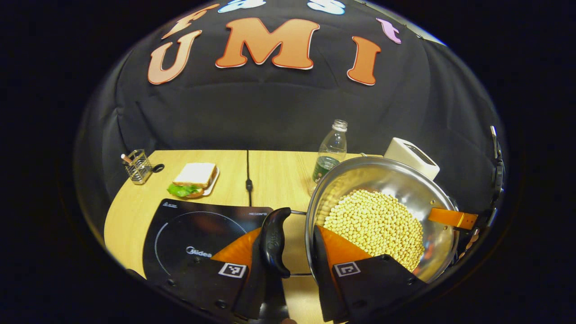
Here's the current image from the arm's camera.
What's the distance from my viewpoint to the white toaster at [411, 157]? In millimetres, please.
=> Approximately 286 mm.
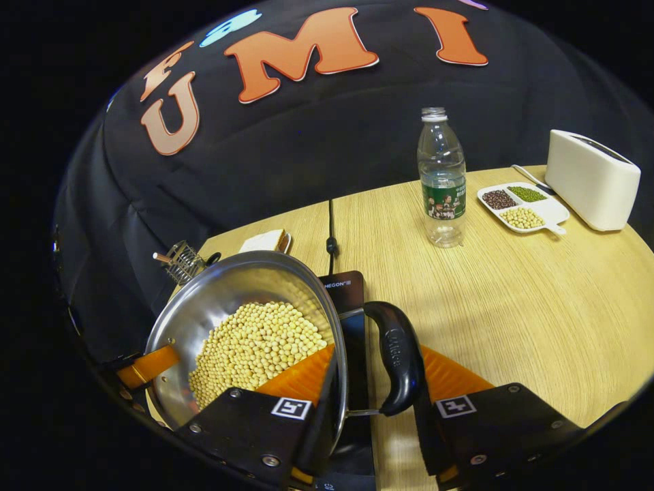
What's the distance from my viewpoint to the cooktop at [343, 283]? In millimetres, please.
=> Approximately 238 mm.
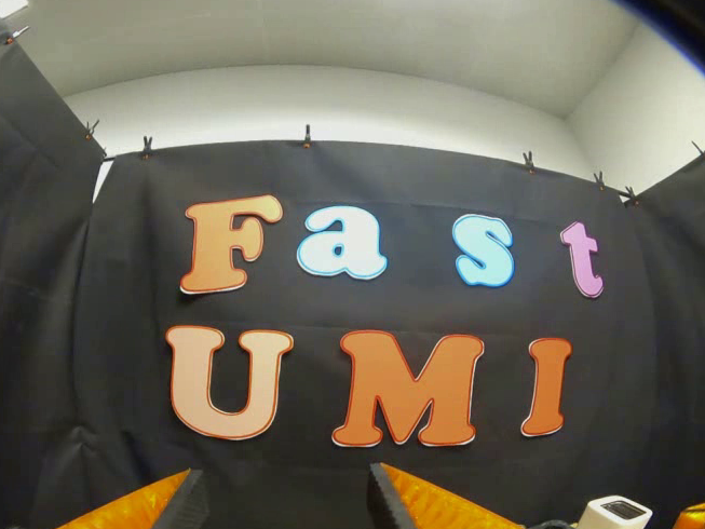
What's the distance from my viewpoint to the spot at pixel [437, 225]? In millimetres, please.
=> Approximately 951 mm.
